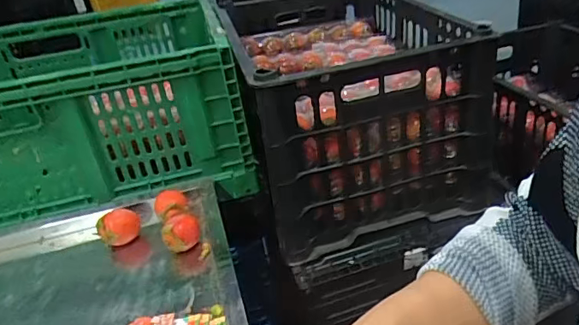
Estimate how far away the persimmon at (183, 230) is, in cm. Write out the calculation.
Opposite edges: (181, 213), (181, 253)
Actual size ≈ 4.6 cm
Size in the image = 253 − 213 = 40 px
Focal length ≈ 490 px
Distance from the camera = focal length × actual size / size in the image = 490 × 4.6 / 40 = 56.4 cm
